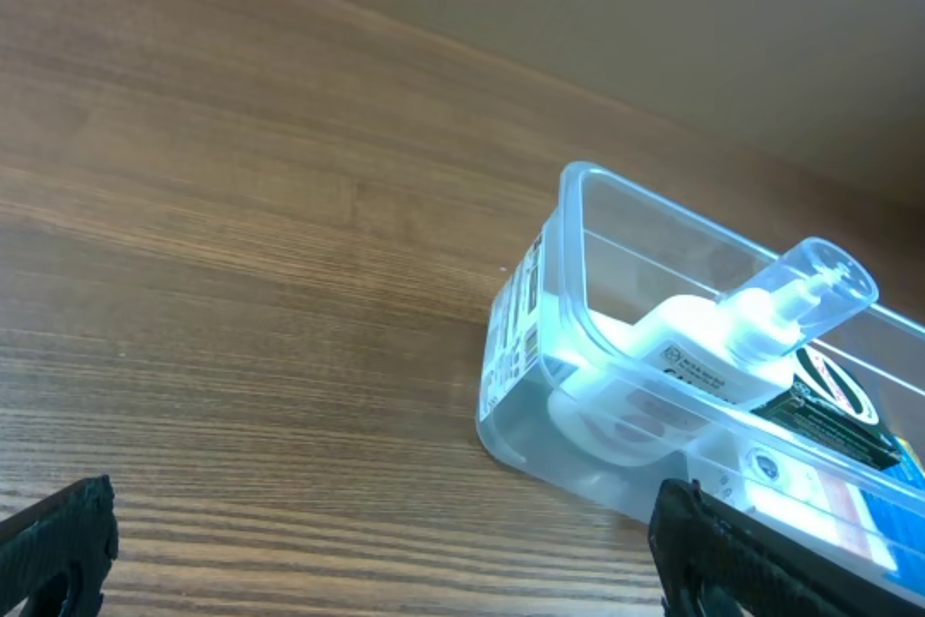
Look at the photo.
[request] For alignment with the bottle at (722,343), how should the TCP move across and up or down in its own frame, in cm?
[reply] Move 13.2 cm right and 3.5 cm down.
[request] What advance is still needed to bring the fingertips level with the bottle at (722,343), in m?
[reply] Around 0.118 m to go.
